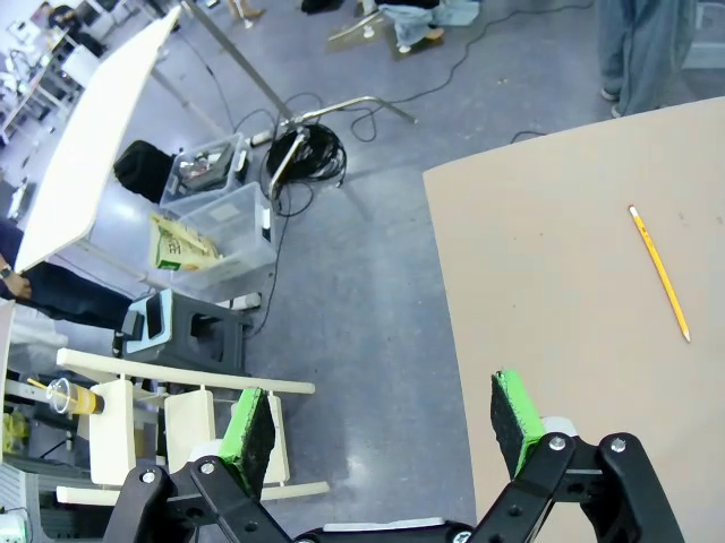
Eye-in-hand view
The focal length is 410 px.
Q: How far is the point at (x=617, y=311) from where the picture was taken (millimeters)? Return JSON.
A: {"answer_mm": 399}
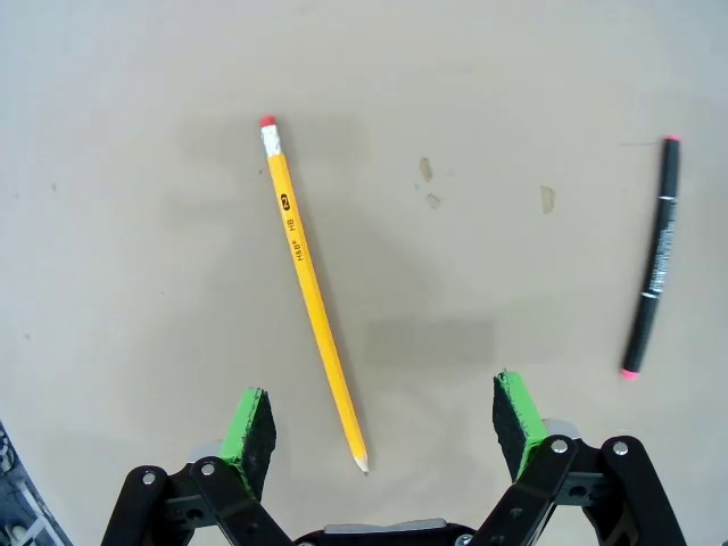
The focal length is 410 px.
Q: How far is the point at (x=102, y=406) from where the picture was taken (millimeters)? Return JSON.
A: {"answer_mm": 200}
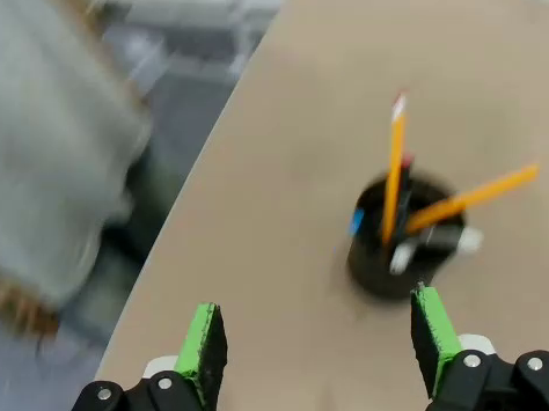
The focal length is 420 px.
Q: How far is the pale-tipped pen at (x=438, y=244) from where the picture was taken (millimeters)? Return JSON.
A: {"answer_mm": 277}
